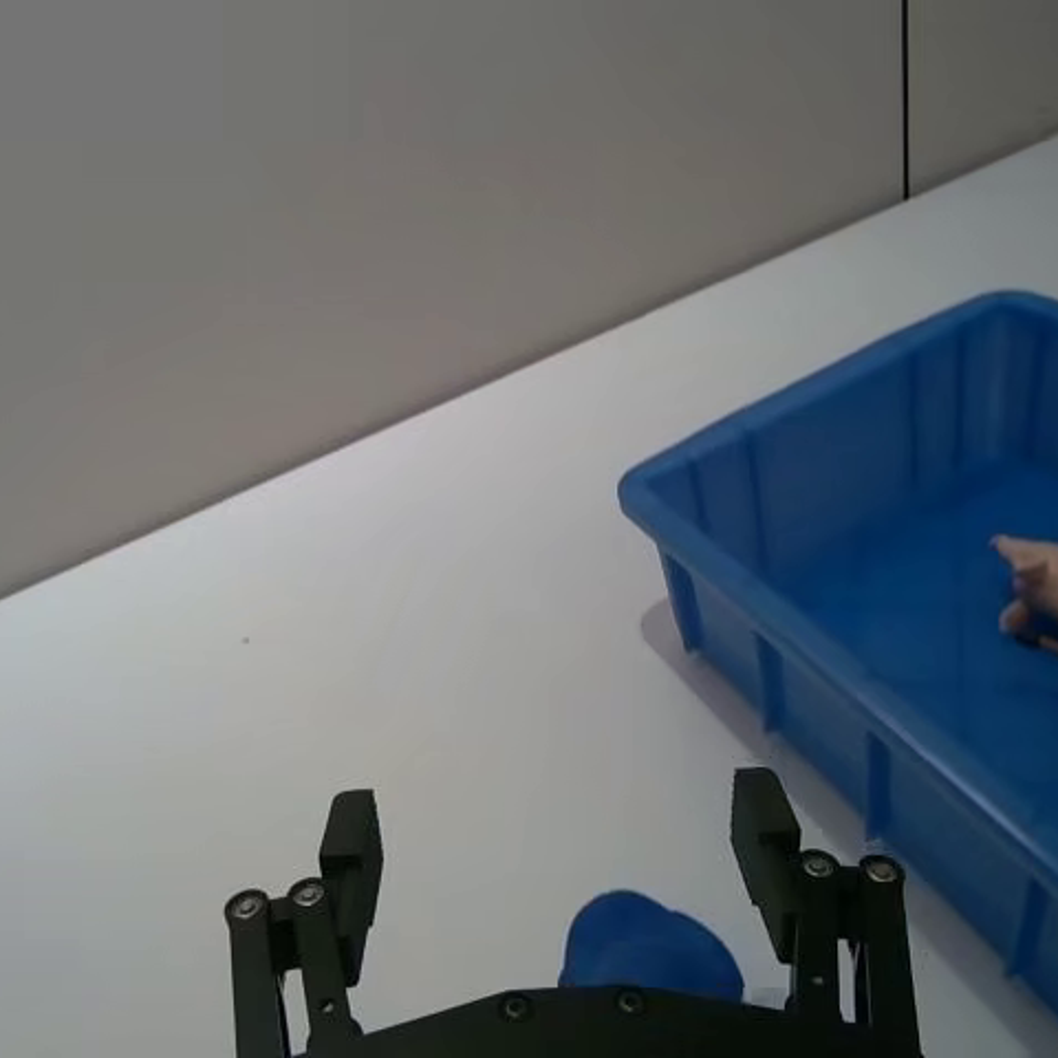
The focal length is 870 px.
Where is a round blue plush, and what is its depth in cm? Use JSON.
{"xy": [651, 951], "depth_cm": 19.5}
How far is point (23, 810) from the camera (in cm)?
32.0
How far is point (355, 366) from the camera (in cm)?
49.1
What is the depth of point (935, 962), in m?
0.213
